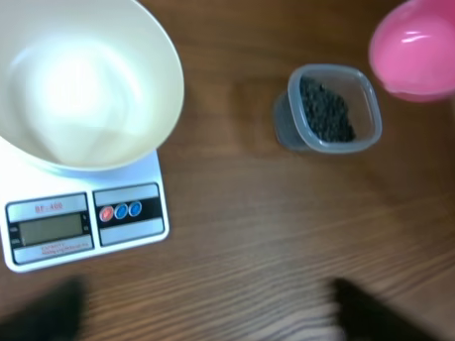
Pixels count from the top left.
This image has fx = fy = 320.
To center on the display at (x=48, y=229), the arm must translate left.
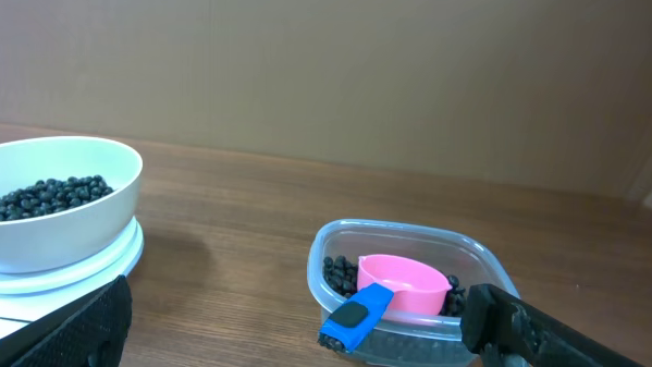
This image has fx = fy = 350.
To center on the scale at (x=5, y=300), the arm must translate left.
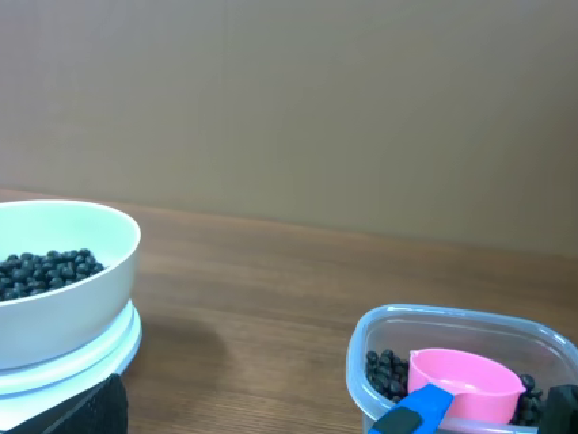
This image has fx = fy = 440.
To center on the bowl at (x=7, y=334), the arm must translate left.
